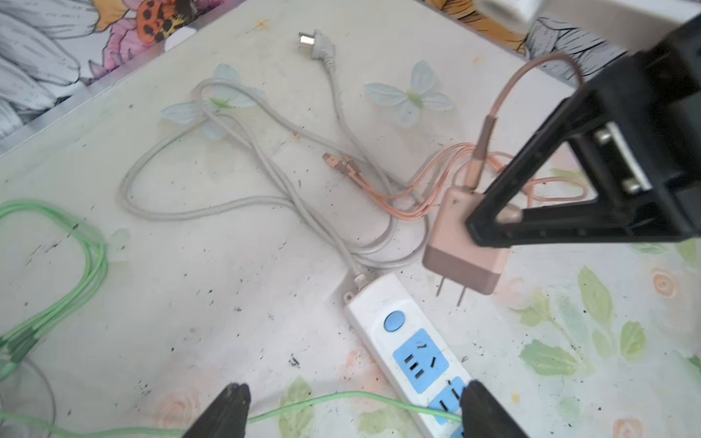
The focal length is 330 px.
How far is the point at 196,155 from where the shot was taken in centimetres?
36.6

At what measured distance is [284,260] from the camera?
1.052 ft

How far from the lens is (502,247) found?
0.163 metres

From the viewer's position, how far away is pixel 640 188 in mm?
122

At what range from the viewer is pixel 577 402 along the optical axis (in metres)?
0.282

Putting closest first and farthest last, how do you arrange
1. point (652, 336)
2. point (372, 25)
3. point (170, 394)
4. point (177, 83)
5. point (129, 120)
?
point (170, 394), point (652, 336), point (129, 120), point (177, 83), point (372, 25)

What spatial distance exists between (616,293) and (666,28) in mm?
287

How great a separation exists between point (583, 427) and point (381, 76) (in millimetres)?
407

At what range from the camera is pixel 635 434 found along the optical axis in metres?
0.275

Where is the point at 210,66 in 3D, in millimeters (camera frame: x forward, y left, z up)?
(425, 180, 183)

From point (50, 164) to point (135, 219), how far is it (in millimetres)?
117

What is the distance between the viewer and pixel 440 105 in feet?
1.382

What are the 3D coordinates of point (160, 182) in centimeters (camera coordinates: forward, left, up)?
(34.8, 19.8, 3.5)

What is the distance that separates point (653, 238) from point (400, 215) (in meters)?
0.227

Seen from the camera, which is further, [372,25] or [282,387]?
[372,25]

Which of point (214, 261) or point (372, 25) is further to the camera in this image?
point (372, 25)

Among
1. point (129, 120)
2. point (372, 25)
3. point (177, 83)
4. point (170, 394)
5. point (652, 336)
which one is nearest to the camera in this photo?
point (170, 394)

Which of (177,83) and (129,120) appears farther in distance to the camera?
(177,83)

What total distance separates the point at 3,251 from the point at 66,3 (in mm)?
253

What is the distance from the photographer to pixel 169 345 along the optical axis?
282 mm

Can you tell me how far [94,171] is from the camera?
1.147 feet

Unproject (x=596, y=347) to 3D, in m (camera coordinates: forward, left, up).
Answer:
(0.303, -0.228, -0.111)

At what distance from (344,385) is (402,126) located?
0.276 meters
